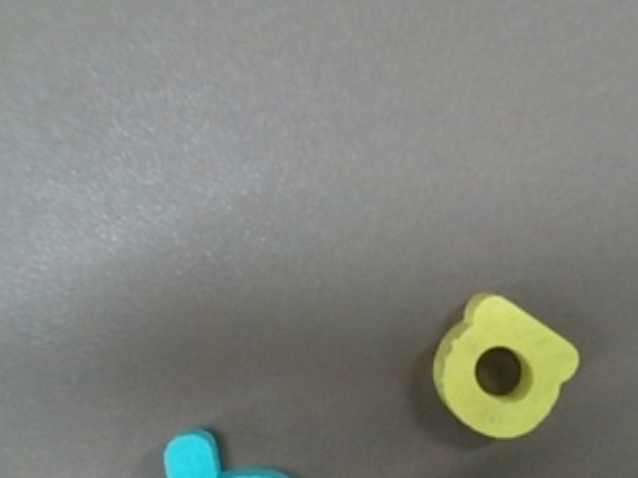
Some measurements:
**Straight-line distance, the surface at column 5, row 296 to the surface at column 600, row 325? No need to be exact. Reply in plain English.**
The vector from the surface at column 5, row 296 to the surface at column 600, row 325 has a length of 12 centimeters.

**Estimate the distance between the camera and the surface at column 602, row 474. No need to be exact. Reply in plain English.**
The picture puts the surface at column 602, row 474 at a depth of 16 centimeters.

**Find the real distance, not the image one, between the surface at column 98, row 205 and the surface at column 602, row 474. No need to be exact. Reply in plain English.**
The distance of the surface at column 98, row 205 from the surface at column 602, row 474 is about 12 centimeters.

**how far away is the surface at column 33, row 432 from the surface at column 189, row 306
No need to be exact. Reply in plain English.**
Straight-line distance, the surface at column 189, row 306 to the surface at column 33, row 432: 4 centimeters.

